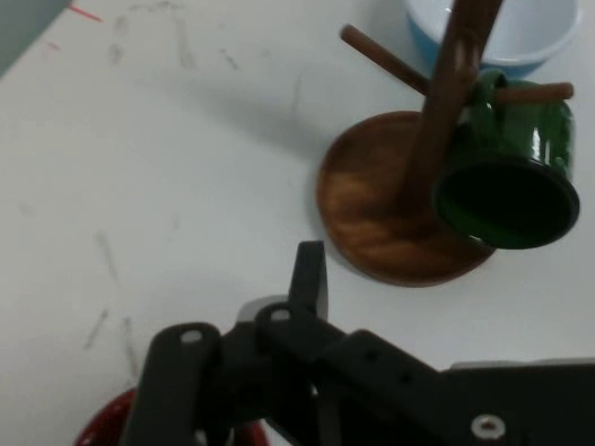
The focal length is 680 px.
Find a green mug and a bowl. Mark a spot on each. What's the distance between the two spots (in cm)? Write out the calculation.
Green mug: at (505, 194), depth ≈ 46.2 cm
Bowl: at (537, 22), depth ≈ 58.4 cm
Offset in the image plane ≈ 15.3 cm
Depth offset = 58.4 - 46.2 = 12.2 cm
Total distance = √(offset in the image plane² + depth offset²) = √(15.3² + 12.2²) = 19.6 cm
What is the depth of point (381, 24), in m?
0.612
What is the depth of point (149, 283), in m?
0.461
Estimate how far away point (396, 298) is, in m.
0.477
